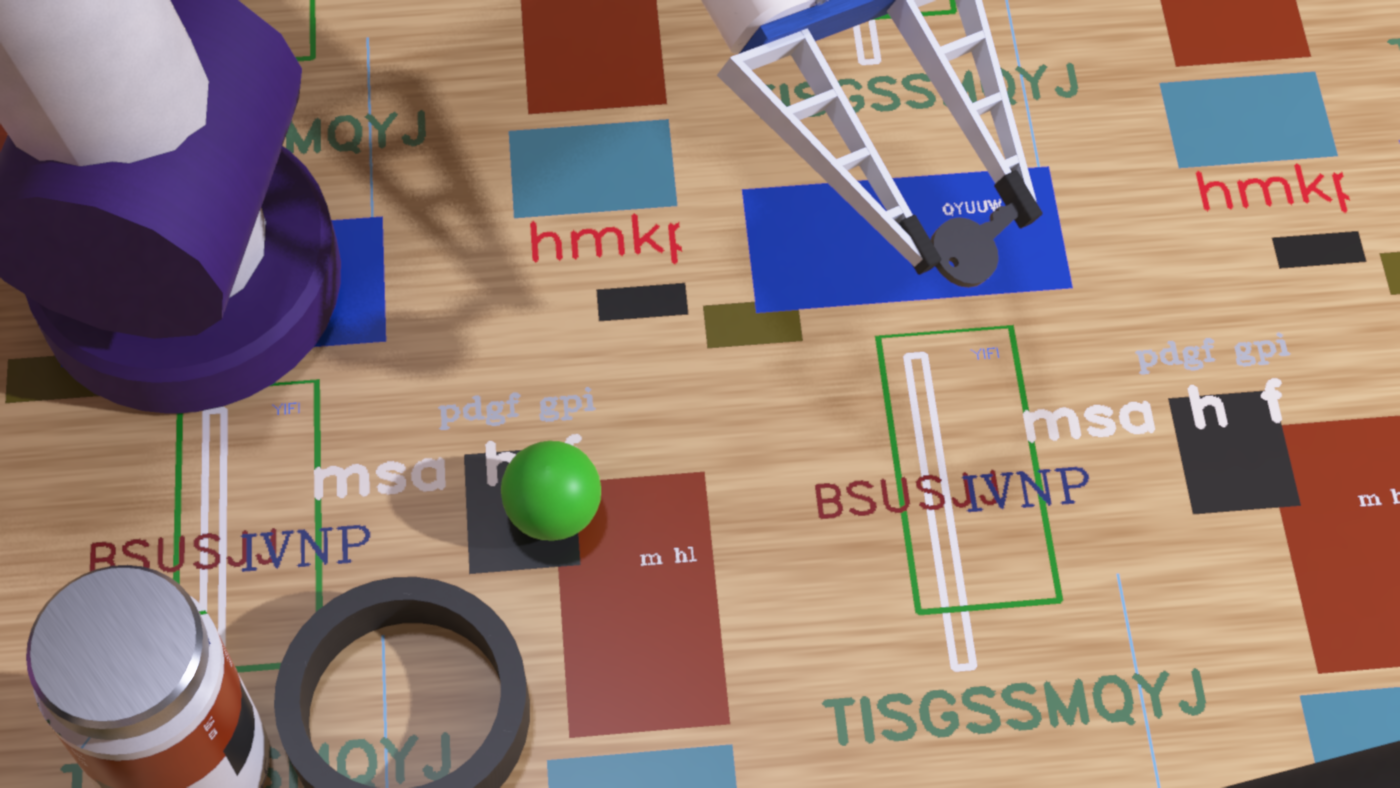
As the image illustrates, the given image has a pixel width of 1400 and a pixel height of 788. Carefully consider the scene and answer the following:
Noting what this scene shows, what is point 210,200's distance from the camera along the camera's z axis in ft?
2.75

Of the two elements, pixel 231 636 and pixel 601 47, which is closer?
pixel 231 636

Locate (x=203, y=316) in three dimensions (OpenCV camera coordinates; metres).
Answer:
(-0.192, -0.030, 0.868)

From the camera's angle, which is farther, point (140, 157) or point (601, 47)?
point (601, 47)

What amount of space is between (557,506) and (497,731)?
9.1cm

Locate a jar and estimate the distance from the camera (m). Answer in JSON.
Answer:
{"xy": [143, 685], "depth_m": 0.743}

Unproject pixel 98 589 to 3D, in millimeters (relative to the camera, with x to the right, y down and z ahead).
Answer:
(-203, 66, 759)

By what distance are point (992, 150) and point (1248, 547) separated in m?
0.21

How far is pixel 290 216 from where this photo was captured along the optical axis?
93.8 centimetres

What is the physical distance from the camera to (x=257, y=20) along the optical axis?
87.0cm

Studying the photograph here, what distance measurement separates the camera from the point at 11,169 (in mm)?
827

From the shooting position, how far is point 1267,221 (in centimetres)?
97.9

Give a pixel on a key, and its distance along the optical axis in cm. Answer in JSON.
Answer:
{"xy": [970, 247], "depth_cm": 80.7}

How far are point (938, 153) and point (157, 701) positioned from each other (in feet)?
1.43

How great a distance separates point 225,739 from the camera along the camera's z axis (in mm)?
792

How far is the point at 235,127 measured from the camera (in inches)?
33.59

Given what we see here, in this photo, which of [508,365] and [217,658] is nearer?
[217,658]

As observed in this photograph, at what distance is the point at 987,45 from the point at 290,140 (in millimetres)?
331

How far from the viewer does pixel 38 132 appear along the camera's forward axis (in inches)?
31.65
